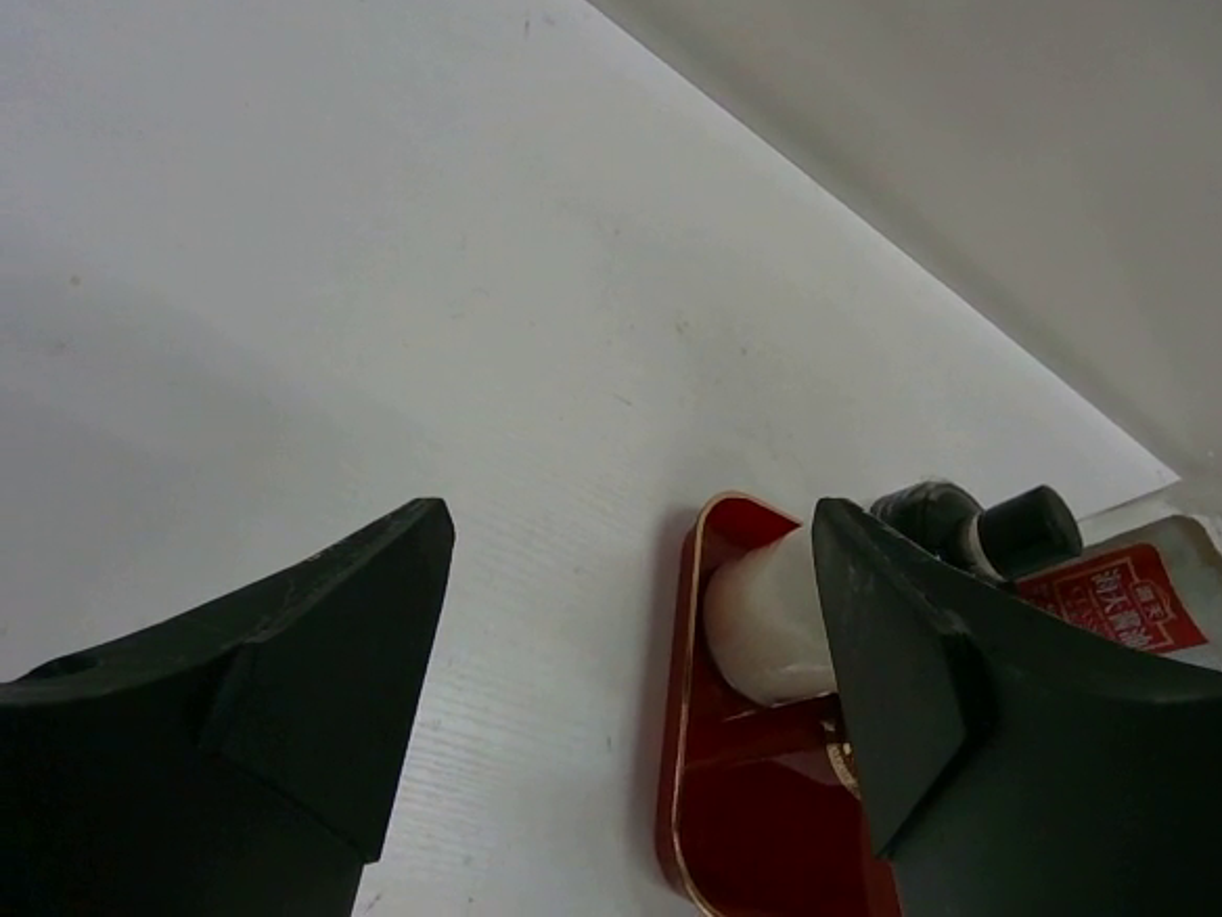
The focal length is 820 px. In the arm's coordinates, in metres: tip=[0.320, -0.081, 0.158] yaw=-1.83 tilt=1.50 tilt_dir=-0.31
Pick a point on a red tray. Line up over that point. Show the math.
Red tray: pixel (760, 828)
Where the gripper would land: (342, 699)
Gap right in the image ≈ 0.169 m
Gap up in the image ≈ -0.019 m
Image right, in the arm's axes = (cos(yaw), sin(yaw)) = (cos(-1.83), sin(-1.83)) = (-0.256, -0.967)
Image up, in the arm's axes = (-sin(yaw), cos(yaw)) = (0.967, -0.256)
Move = gap right × image right + gap up × image up = 0.169 × (-0.256, -0.967) + (-0.019) × (0.967, -0.256) = (-0.062, -0.159) m
Goal = tip + move = (0.320, -0.081) + (-0.062, -0.159) = (0.258, -0.240) m
Length of the move = √((-0.062)² + (-0.159)²) = 0.171 m
Lined up already (within 0.02 m)? 0.171 ≥ 0.02, so no
